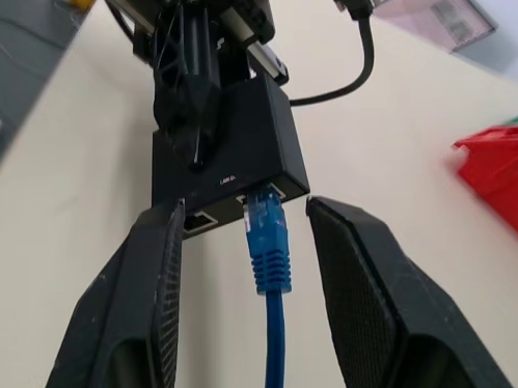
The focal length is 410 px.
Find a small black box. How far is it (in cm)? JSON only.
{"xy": [255, 154], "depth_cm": 14.3}
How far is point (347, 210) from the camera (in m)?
0.09
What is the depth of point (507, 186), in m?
0.43
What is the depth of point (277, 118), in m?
0.15
